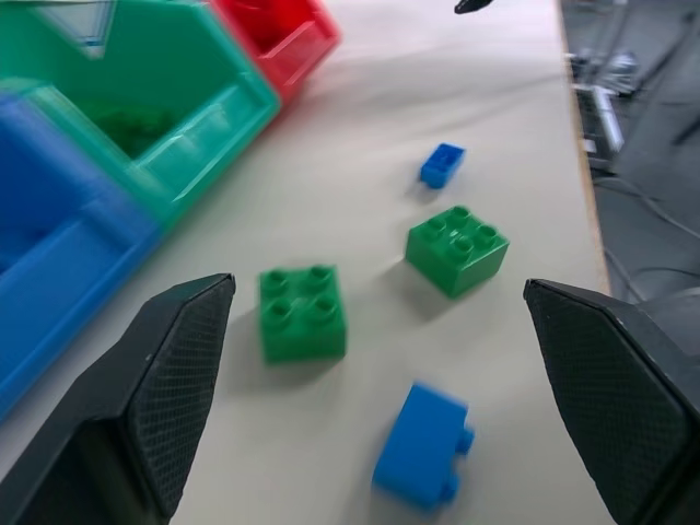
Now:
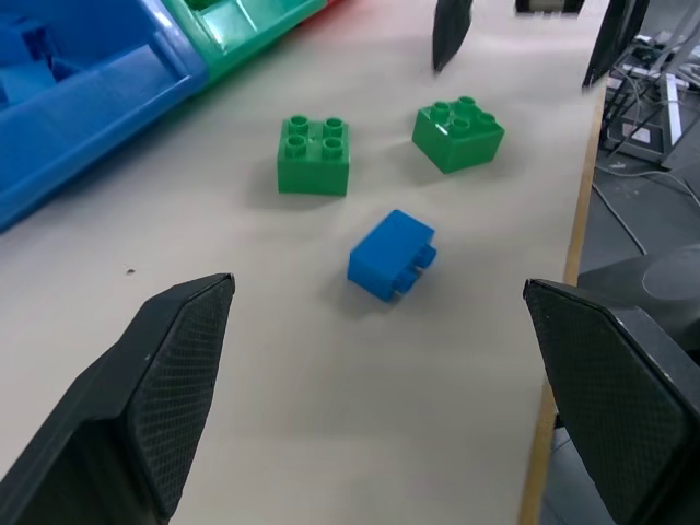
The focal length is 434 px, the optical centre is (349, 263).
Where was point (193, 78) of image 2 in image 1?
[142, 242]
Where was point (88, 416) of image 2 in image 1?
on the gripper
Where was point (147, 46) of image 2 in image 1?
[81, 222]
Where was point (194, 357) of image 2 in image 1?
on the gripper
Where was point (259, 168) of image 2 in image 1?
[238, 333]
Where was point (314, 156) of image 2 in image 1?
[305, 325]
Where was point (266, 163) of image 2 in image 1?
[245, 323]
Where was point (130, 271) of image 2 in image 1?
out of view
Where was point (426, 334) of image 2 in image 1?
out of view
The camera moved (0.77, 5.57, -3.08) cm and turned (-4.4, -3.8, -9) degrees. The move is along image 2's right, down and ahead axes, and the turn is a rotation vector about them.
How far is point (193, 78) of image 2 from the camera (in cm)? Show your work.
Same point in image 1: (142, 242)
Lens distortion: small
With the camera's turn undone = (142, 242) rotated by (4.4, 3.8, 9) degrees = (183, 180)
Shift in y = 180 - 78 = 102 px
Pixels from centre = 180 - 263 = -83 px
Depth = (focal length × move down - pixels from centre × move ahead) / shift = (434 × 5.57 - (-83) × (-3.08)) / 102 = (2417.38 - 255.64) / 102 = 2161.74 / 102 = 21.2 cm
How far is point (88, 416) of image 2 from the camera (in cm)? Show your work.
Same point in image 1: it moves with the camera, so can't triangulate
Depth by eye ≈ 5.5 cm
